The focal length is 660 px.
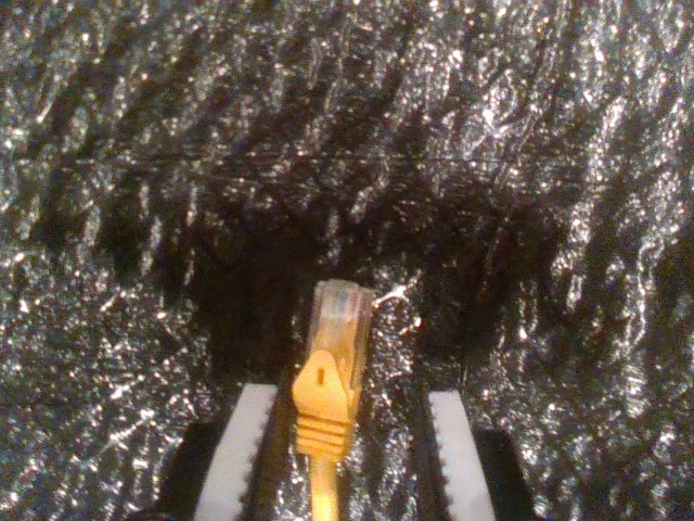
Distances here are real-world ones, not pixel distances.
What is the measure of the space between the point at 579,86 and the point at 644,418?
0.081 meters

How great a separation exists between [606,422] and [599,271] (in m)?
0.039

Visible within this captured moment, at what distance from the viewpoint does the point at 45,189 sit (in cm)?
12.9

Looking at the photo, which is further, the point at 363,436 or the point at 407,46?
the point at 363,436

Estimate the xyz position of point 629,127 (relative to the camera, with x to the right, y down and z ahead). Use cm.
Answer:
(5.6, -2.7, 13.5)

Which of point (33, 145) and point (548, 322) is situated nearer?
point (33, 145)

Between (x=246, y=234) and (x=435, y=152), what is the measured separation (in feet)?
0.138

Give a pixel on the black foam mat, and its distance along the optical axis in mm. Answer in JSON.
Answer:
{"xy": [521, 164], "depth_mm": 136}

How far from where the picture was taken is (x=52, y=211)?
0.427 ft

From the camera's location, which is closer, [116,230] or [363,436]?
[116,230]

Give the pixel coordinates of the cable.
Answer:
[331,375]

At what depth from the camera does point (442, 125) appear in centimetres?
13.2

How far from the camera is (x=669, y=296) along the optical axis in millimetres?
149

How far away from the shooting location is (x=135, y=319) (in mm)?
139

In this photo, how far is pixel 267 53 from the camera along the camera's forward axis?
0.126m

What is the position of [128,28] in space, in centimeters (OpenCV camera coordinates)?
(-4.2, -4.2, 12.2)

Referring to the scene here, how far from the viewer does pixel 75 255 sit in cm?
13.4

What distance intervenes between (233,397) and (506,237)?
0.070 m

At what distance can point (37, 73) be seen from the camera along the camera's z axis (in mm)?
122
